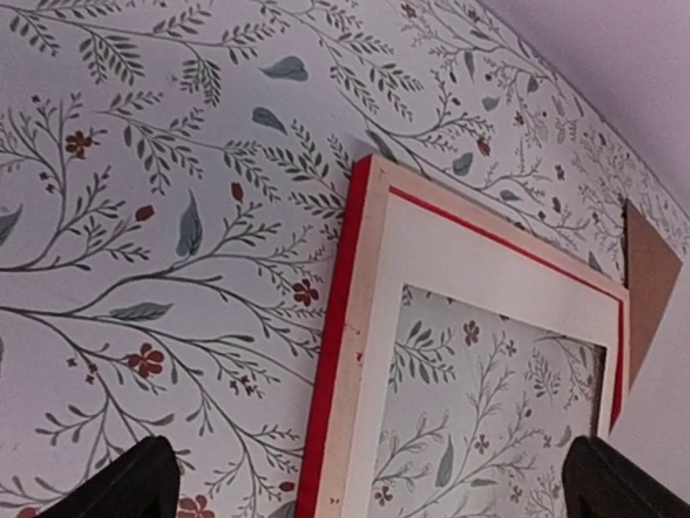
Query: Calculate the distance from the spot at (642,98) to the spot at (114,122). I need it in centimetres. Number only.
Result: 58.8
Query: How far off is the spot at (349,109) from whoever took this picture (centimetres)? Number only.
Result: 28.7
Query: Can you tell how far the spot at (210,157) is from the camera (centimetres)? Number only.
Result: 23.1
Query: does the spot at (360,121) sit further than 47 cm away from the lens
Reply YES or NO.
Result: NO
